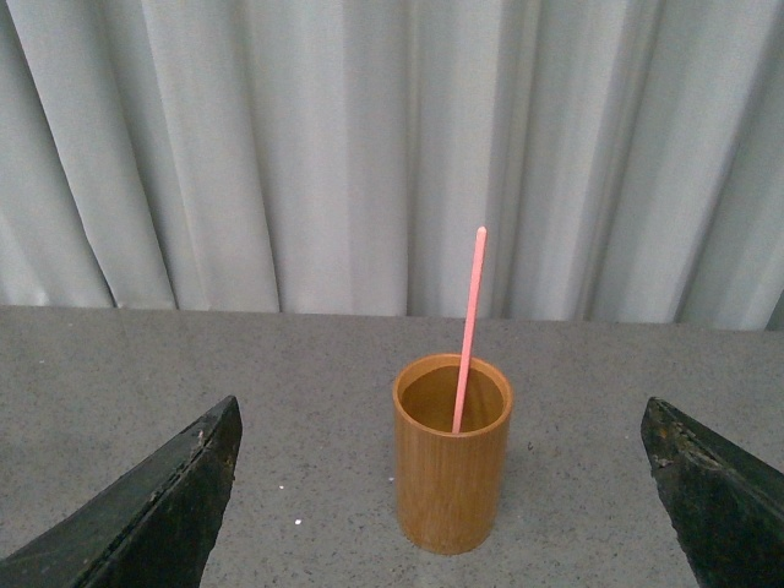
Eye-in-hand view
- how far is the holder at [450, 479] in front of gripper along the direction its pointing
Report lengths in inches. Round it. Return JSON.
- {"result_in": 6}
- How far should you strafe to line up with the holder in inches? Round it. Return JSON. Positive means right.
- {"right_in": 1}
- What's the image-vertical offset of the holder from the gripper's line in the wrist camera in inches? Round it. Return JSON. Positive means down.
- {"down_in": 8}
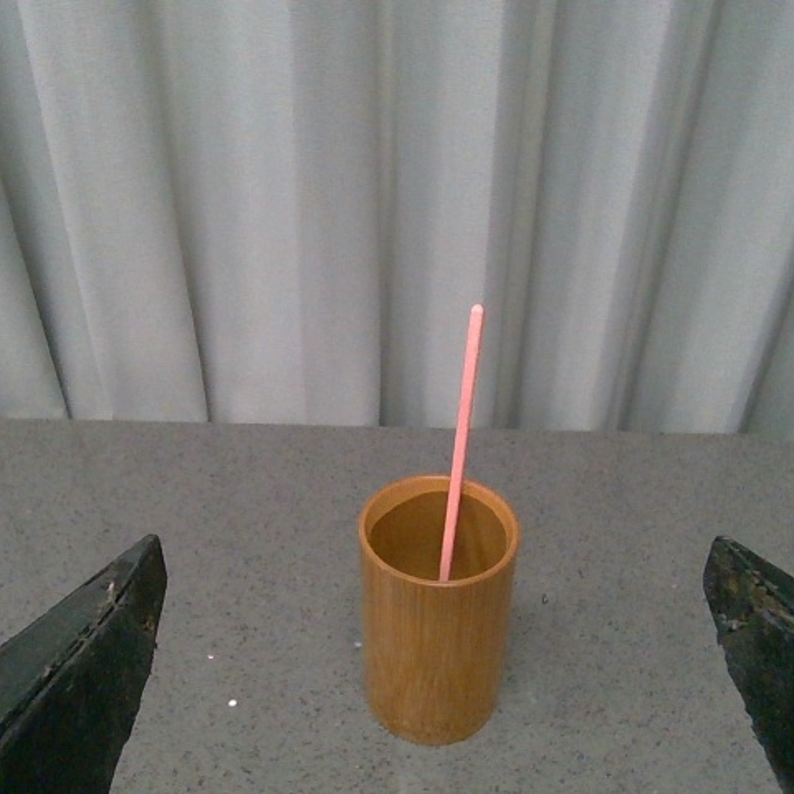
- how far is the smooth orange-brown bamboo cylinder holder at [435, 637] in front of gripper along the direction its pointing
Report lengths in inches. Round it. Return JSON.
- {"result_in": 6}
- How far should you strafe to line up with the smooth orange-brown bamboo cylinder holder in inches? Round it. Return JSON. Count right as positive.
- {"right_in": 1}
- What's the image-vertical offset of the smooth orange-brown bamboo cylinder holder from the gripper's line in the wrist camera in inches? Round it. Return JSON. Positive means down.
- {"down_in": 7}
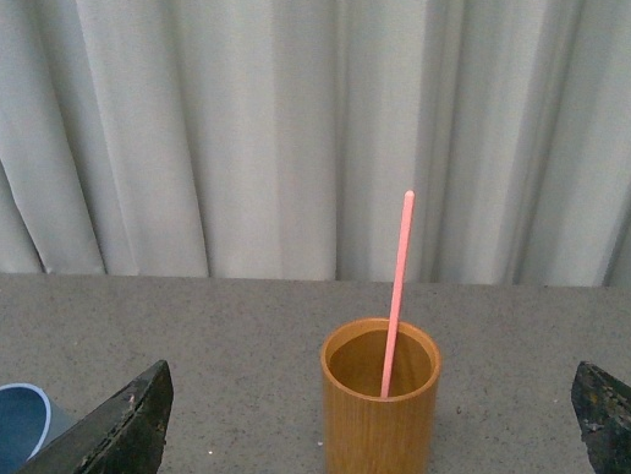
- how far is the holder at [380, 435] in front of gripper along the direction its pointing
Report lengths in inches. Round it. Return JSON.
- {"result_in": 5}
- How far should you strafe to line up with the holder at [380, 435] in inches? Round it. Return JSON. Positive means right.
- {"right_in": 1}
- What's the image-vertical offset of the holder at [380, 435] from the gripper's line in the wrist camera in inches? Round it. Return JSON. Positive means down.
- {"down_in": 7}
